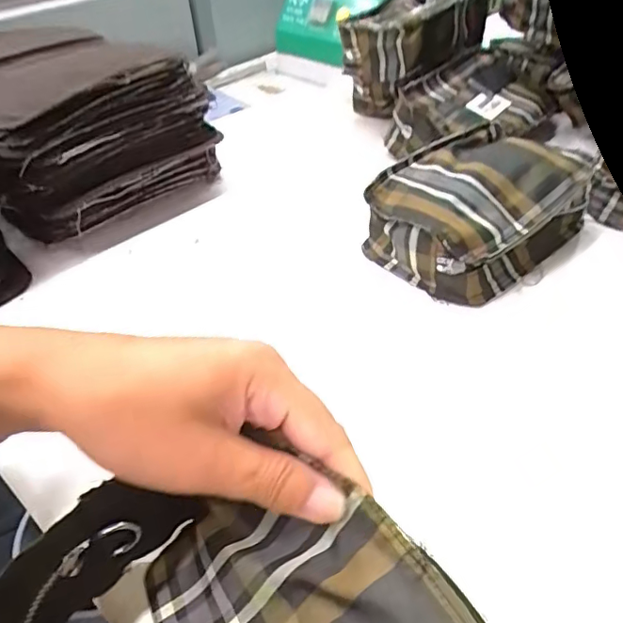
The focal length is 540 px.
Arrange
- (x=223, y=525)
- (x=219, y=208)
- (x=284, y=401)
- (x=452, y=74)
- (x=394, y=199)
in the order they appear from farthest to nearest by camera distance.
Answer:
(x=452, y=74) > (x=219, y=208) > (x=394, y=199) > (x=223, y=525) > (x=284, y=401)

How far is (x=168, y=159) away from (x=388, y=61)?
0.298m

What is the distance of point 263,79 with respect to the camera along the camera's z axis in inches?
52.62

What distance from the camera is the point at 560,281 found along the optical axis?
447 millimetres

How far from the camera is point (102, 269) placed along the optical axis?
0.489 m

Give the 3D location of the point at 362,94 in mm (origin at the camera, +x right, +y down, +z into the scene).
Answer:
(69, -292, 721)

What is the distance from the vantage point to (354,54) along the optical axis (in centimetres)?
65.1

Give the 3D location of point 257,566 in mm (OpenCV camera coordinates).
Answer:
(-24, 114, 239)

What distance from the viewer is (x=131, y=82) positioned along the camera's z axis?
18.46 inches

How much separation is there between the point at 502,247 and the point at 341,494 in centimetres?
25.9

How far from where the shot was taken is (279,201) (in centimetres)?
72.2

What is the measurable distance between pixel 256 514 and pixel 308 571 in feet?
0.137

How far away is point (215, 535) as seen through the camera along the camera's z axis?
26.2cm

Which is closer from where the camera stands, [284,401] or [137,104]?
[284,401]

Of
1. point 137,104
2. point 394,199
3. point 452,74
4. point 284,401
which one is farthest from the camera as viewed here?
point 452,74

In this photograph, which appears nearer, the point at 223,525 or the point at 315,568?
the point at 315,568

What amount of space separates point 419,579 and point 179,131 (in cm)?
46.2

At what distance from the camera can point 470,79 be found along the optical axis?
2.111ft

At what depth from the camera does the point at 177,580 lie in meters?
0.265

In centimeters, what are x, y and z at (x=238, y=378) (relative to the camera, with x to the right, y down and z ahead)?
(-2.9, 2.7, 21.1)

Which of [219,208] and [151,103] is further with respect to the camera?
[219,208]

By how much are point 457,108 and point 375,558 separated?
52.4 cm

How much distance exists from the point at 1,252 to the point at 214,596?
0.363m
